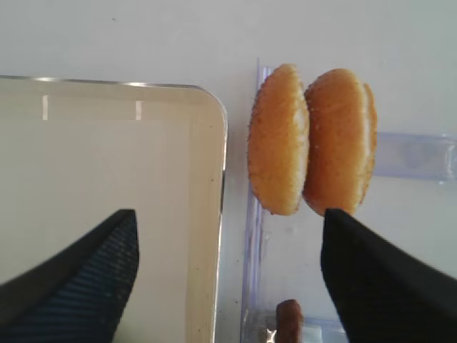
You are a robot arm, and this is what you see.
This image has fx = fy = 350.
Input: Compute the distance between the fingertips and the bun at (278, 146). Answer in inches. Format: JSON
Output: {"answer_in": 2.7}
